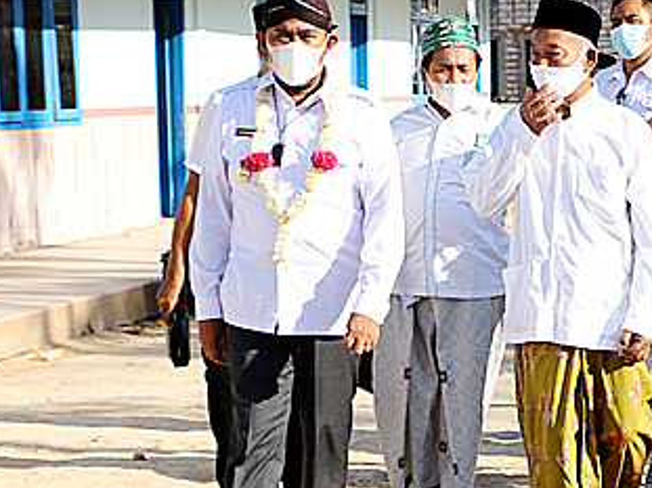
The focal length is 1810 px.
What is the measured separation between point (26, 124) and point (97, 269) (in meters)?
1.89

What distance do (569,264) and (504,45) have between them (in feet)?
102

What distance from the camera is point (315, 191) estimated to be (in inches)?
216

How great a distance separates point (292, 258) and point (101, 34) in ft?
37.2

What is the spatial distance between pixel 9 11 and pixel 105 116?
1927 mm

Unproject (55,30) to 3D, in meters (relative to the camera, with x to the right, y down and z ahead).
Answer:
(-2.33, -1.84, 15.65)

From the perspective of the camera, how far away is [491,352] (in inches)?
273

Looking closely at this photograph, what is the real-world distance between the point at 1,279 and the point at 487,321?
23.2 feet

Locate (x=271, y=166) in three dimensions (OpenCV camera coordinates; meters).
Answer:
(-0.17, -0.24, 5.53)

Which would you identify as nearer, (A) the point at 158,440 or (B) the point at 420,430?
(B) the point at 420,430

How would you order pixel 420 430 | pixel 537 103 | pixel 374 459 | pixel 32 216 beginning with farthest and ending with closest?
pixel 32 216, pixel 374 459, pixel 420 430, pixel 537 103

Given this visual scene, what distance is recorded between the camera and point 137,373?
10458 millimetres

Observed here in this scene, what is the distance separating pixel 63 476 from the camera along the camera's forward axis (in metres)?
7.66

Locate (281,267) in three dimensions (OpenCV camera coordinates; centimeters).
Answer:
(-13, 7, 546)

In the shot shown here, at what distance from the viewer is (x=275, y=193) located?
5499mm

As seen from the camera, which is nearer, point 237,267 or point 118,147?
point 237,267

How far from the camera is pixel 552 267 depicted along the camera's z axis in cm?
555

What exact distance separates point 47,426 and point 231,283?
3504 mm

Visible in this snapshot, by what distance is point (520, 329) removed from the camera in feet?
18.3

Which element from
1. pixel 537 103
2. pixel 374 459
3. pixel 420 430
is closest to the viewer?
pixel 537 103

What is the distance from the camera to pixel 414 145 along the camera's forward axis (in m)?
6.58

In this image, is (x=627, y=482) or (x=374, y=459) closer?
(x=627, y=482)

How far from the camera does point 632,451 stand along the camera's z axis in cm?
561
